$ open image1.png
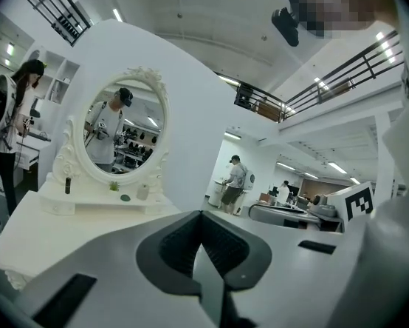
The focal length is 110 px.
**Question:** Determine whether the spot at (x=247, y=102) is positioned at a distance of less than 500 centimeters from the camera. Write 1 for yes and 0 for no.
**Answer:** 1

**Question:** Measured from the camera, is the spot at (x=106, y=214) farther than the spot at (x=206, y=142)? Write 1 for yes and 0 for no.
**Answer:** 0

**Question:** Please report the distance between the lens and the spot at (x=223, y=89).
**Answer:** Somewhere near 106.8 centimeters.

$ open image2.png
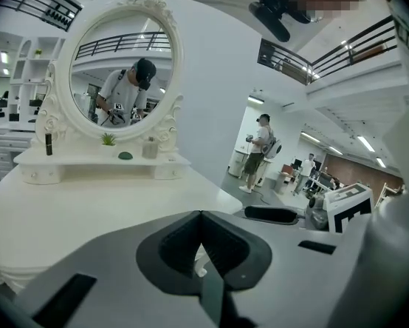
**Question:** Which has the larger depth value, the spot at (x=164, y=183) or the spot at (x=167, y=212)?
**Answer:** Looks like the spot at (x=164, y=183).

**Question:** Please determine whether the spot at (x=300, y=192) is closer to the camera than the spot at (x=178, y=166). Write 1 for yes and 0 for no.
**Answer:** 0

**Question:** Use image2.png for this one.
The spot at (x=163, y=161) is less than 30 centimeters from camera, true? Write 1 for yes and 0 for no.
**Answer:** 0

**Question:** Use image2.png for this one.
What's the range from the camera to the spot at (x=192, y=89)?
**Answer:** 68.4 centimeters, roughly.

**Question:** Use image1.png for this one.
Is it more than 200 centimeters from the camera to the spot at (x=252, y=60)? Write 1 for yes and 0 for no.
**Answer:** 1

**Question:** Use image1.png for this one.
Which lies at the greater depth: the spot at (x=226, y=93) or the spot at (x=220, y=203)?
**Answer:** The farther one is the spot at (x=220, y=203).

